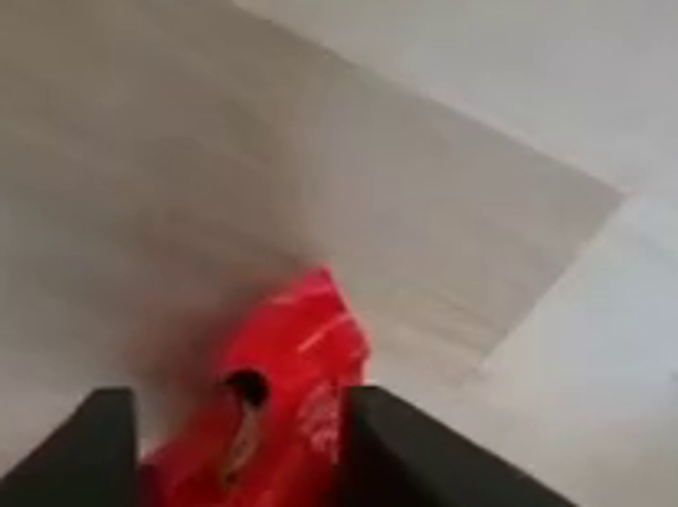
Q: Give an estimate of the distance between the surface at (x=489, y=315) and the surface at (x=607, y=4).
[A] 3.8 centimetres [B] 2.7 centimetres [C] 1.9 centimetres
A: A
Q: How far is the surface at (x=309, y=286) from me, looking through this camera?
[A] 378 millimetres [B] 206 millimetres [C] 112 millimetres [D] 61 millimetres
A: C
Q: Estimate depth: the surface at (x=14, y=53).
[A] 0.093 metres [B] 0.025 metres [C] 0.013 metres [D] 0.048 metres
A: A
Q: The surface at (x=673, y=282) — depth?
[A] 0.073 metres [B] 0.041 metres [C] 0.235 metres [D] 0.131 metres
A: D
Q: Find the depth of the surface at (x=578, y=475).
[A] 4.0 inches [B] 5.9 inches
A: B
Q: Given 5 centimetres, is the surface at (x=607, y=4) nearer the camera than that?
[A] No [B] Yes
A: A
